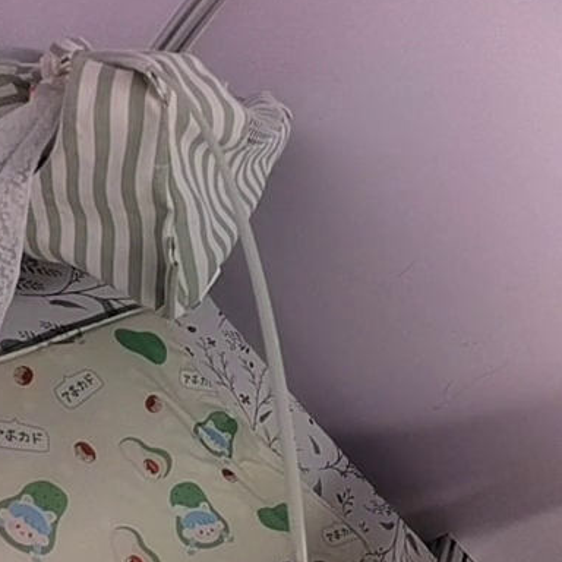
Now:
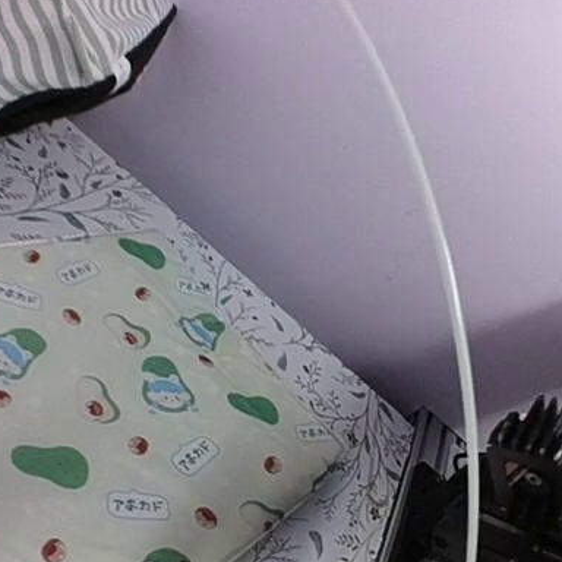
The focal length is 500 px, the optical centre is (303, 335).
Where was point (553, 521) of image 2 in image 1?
moved
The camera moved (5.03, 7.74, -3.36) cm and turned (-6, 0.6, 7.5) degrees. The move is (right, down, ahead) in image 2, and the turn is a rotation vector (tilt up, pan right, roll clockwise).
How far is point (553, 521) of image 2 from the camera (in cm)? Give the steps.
Match in image 1: it moved, so can't triangulate
Depth ≈ 16.6 cm
